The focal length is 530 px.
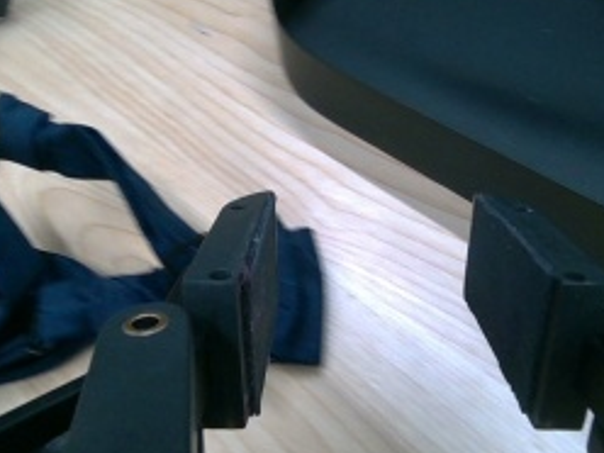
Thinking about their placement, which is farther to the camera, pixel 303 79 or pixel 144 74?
pixel 144 74

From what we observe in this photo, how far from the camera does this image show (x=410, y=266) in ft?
0.554

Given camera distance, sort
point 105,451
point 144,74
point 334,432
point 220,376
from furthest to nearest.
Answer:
point 144,74 > point 334,432 > point 220,376 > point 105,451

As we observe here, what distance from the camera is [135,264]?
0.184m

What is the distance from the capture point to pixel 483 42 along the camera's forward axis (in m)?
0.230

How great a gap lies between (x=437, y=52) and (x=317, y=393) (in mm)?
157

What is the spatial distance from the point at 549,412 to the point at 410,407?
0.068 metres

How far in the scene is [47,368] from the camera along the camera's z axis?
165 millimetres

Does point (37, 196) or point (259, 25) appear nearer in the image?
point (37, 196)

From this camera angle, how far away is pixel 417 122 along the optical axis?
17.2 centimetres

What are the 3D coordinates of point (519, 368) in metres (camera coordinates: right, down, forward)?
(0.035, 0.023, 0.083)

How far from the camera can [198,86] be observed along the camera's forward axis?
0.239 m

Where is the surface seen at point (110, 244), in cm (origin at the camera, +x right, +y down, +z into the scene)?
(-6.7, 0.6, 19.0)

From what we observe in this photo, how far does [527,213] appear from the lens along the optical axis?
9.1 cm

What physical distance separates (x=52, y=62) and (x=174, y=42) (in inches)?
2.38

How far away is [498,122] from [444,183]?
3.8 cm

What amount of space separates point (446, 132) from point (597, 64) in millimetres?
97

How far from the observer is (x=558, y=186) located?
0.476 ft

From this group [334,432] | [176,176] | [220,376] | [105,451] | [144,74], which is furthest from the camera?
[144,74]

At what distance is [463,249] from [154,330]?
0.406ft

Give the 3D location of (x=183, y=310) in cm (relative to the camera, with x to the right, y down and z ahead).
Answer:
(-1.6, 1.1, 7.4)

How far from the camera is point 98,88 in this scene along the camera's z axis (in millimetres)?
247

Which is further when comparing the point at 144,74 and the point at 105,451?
the point at 144,74
